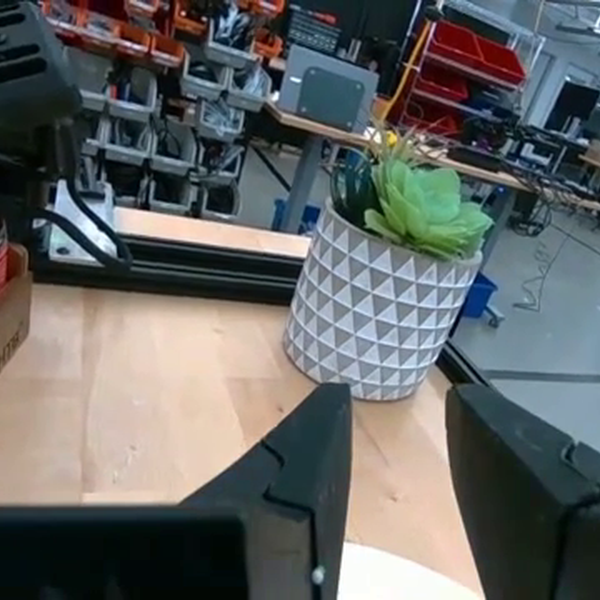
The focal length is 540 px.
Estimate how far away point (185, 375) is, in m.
0.37
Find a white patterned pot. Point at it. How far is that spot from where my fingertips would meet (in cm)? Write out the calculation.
Where the fingertips would meet: pixel (397, 395), depth ≈ 10.9 cm
White patterned pot: pixel (379, 299), depth ≈ 37.3 cm
Ahead = object depth − fingertip depth = 37.3 − 10.9 = 26.4 cm
Right of the fingertips ≈ 1.3 cm
Down from the fingertips ≈ -2.2 cm
Total distance = √(ahead² + right² + down²) = √(26.4² + 1.3² + (-2.2)²) = 26.5 cm
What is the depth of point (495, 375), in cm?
232.4
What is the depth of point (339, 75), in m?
1.99
